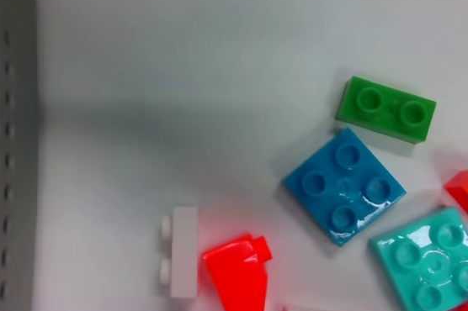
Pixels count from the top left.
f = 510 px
Vertical direction only, in the image: which way is the bright red block at [235, 264] from the green block at [388, 111], up or down? Format: JSON
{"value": "down"}
if the fingers only open to 20 millimetres, is the blue block at [343, 187] narrow enough for them? Format: JSON
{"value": false}
Which horizontal direction does the bright red block at [235, 264] take toward the green block at [388, 111] in this image, right or left? Format: JSON
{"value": "right"}
To get to the bright red block at [235, 264], must the blue block at [343, 187] move right or left in the picture? Format: JSON
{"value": "left"}
In the image, does the bright red block at [235, 264] appear up or down from the blue block at [343, 187]? Format: JSON
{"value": "down"}
Would the robot find the green block at [388, 111] too wide for its fingers, which open to 40 millimetres? Format: JSON
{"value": false}
